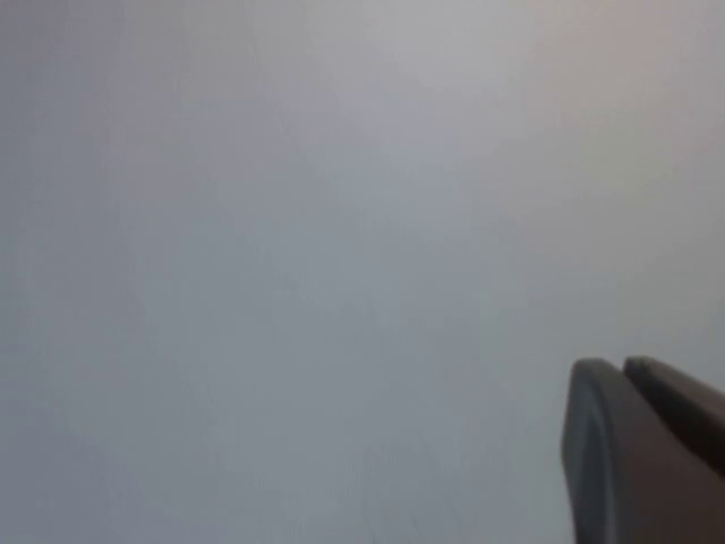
**Question:** The spot at pixel [666, 494]: more than 30 mm from the lens or not?
(A) No
(B) Yes
**Answer:** (B) Yes

**Question:** What depth does the camera see the spot at pixel [642, 513] at?
(A) 123 mm
(B) 70 mm
**Answer:** (B) 70 mm

**Question:** How much is the distance from the spot at pixel [616, 445] to the spot at pixel [658, 416] (mm)? No need to be exact.
**Answer:** 13 mm.

**Question:** How far apart, point to point, are the spot at pixel [658, 490] and the spot at pixel [642, 513] (mm)? No need to be exact.
**Answer:** 6 mm.

